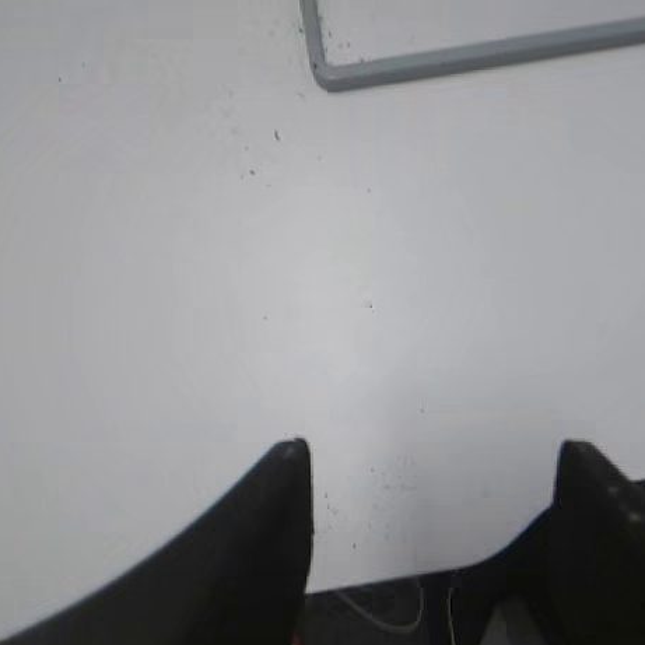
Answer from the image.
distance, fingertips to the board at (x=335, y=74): 270 mm
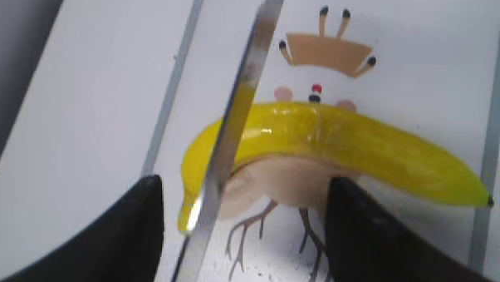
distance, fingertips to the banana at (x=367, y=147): 142 mm
